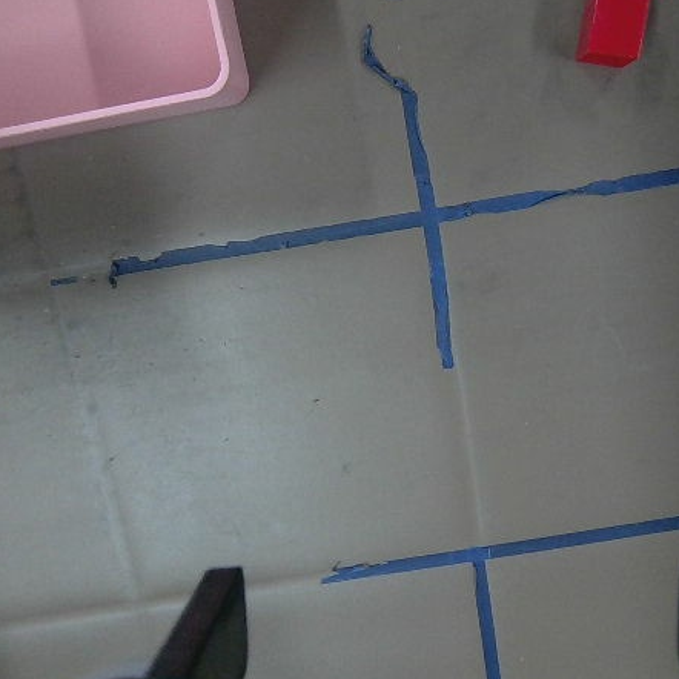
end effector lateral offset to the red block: right by 0.108 m
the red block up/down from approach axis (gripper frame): up by 0.205 m
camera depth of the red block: 0.411 m
